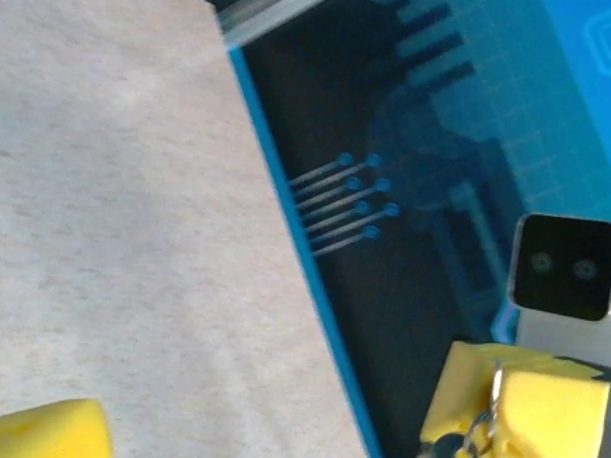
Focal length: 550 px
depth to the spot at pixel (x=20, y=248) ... 0.378m.
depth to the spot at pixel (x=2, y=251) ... 0.366m.
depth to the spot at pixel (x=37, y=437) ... 0.079m.
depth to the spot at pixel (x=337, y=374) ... 0.708m.
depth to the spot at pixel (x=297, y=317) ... 0.676m.
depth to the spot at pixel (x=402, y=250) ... 0.742m.
